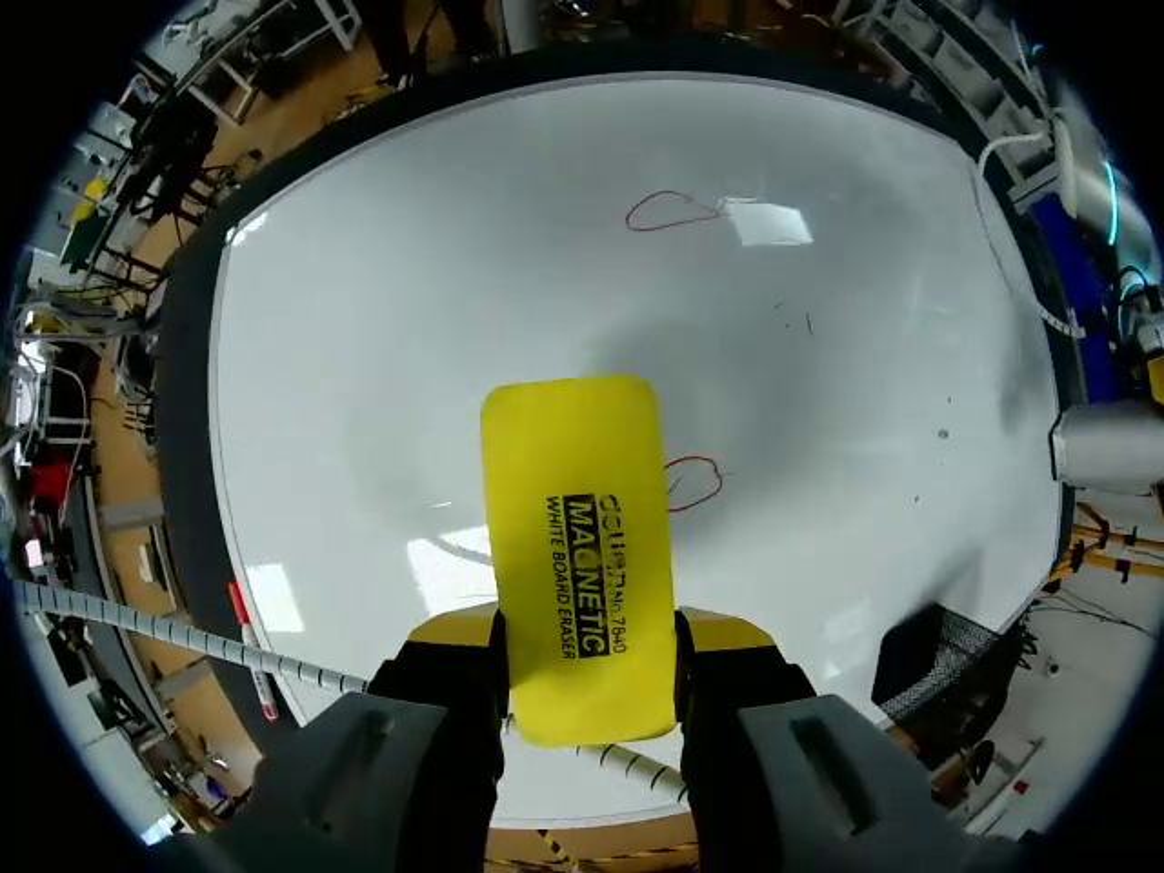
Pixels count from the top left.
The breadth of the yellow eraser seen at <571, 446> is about 4.6 centimeters.
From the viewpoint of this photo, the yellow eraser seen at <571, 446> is 9.9 centimeters away.
